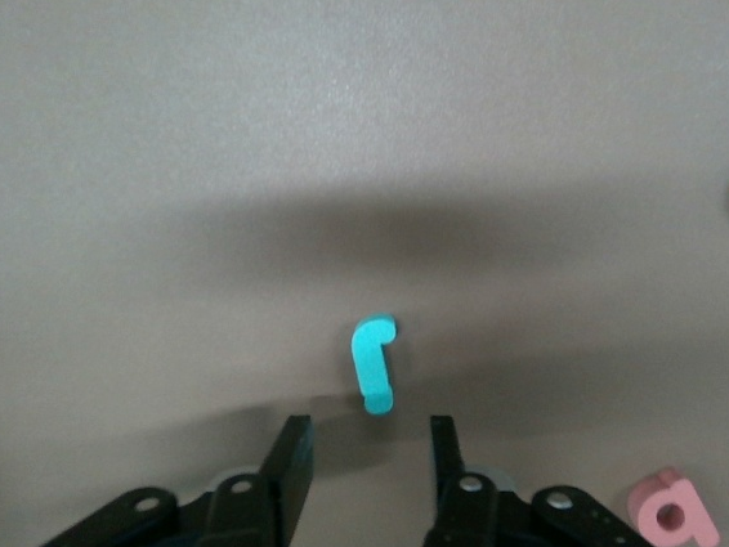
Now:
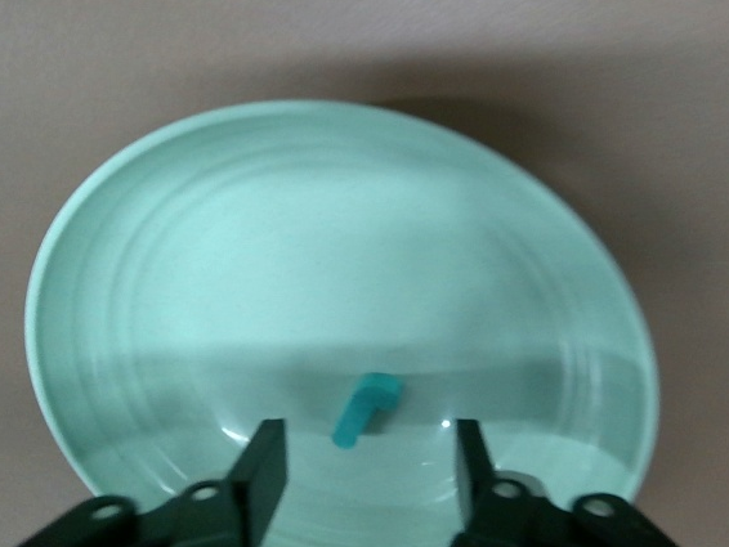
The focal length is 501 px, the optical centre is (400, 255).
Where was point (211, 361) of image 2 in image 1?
out of view
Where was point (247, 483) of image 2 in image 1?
on the gripper
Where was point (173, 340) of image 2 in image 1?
out of view
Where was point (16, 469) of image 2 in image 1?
out of view
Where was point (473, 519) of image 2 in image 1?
on the gripper
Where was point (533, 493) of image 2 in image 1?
on the gripper
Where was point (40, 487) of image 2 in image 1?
out of view
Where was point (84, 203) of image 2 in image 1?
out of view
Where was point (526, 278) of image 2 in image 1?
out of view
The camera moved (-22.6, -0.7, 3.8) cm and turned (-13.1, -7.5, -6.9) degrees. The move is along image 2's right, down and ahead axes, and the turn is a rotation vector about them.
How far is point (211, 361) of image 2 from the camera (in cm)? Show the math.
Same point in image 1: out of view, so can't triangulate
Depth by eye ≈ 17.3 cm
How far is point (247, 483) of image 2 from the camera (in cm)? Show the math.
Same point in image 1: it moves with the camera, so can't triangulate
Depth by eye ≈ 12.3 cm
